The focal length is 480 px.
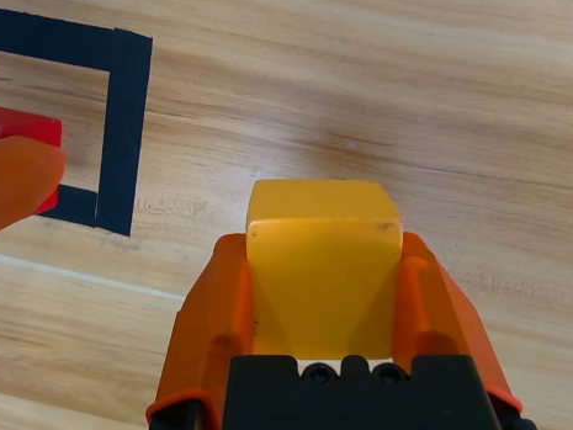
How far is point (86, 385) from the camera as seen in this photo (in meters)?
0.289

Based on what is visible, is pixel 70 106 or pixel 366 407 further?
pixel 70 106

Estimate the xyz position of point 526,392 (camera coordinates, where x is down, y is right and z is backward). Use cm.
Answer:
(9.8, 13.2, -25.9)

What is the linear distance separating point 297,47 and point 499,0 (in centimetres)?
9.3

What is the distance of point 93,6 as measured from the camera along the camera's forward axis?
0.769 feet

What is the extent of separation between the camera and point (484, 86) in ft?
0.731

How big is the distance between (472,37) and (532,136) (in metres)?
0.055

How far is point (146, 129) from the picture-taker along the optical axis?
24.6cm

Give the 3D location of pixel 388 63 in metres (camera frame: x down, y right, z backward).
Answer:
(-0.071, 0.048, -0.225)

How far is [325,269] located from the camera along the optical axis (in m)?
0.130

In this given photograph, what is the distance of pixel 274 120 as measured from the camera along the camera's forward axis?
23.8 cm

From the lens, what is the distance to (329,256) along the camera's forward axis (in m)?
0.129

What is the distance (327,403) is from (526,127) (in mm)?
199

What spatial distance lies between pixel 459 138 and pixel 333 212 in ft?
0.418

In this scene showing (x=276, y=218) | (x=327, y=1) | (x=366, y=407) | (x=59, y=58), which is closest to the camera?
(x=366, y=407)

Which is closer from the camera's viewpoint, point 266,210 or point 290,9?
point 266,210

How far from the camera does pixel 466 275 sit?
0.246m

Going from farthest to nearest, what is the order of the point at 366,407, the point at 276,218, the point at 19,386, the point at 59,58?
the point at 19,386, the point at 59,58, the point at 276,218, the point at 366,407

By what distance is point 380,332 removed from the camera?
5.35 inches

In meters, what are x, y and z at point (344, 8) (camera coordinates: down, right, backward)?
(-0.095, 0.027, -0.221)

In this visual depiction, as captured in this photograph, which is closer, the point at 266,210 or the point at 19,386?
the point at 266,210

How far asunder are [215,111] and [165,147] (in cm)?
3.2

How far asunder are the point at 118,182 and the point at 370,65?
140mm
